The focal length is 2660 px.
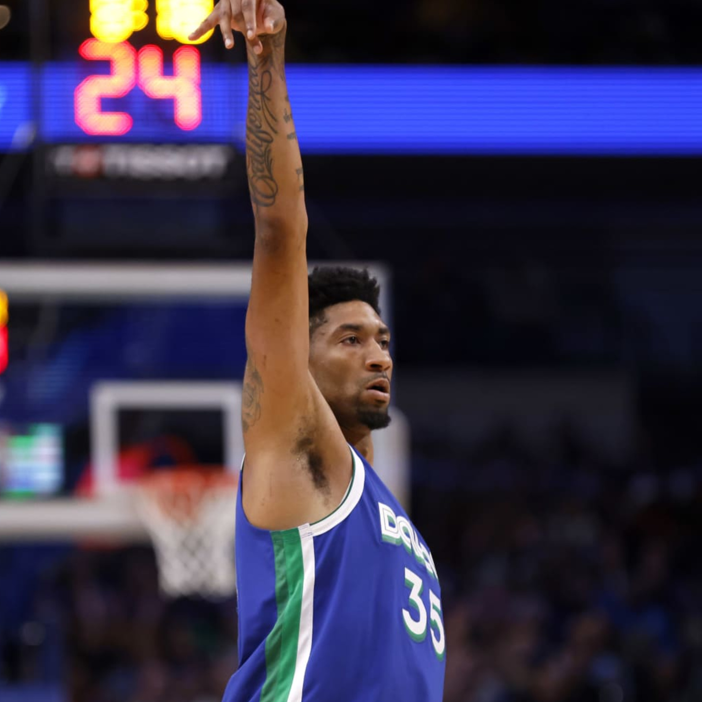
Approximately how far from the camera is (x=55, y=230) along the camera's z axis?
15027 mm

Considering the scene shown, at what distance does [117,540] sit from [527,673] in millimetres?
3534

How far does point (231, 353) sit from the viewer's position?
51.9 ft

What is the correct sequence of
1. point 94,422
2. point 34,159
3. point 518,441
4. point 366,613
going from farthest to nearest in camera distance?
point 518,441, point 94,422, point 34,159, point 366,613

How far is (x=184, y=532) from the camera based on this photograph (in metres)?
15.0

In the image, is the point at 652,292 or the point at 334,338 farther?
the point at 652,292

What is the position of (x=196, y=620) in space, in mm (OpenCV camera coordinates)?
(-1252, 2181, 21583)

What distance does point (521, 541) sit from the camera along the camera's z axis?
23.7 metres

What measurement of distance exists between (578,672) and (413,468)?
14.8 feet

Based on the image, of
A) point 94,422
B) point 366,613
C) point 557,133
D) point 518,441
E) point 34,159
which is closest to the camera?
point 366,613

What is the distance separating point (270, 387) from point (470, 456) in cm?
1998

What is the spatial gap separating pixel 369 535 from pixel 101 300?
10051 millimetres

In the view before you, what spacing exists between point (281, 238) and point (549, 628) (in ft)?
56.3

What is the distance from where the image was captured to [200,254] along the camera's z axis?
1519 cm

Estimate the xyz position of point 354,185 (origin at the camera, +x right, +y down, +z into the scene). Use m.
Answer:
(0.03, -1.22, 19.64)

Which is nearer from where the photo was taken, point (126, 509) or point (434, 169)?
point (126, 509)

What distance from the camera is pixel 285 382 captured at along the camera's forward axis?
16.2 ft

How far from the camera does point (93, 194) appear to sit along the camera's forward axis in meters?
13.0

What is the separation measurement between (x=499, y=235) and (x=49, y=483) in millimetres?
8802

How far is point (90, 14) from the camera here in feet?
43.5

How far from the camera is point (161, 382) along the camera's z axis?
15.9m

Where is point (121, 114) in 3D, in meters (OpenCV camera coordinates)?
(-1.13, -1.17, 13.13)

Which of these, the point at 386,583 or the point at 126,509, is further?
the point at 126,509
